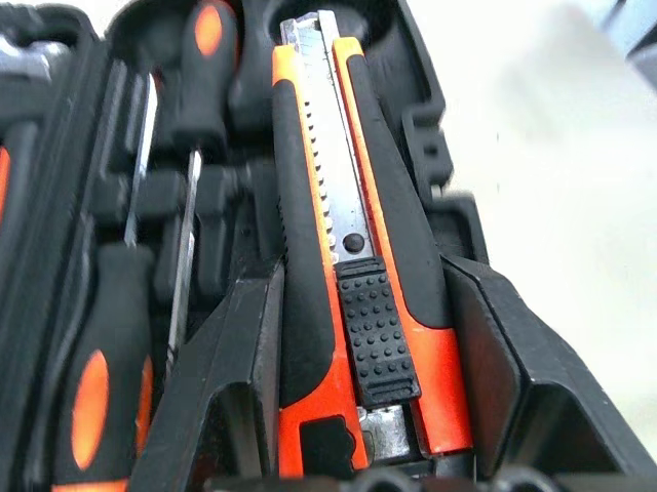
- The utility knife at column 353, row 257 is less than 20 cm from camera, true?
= Yes
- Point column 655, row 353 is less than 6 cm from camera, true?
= No
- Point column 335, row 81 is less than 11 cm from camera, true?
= No
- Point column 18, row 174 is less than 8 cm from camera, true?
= No
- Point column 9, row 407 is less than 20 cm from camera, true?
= Yes
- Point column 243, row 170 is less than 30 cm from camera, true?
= Yes
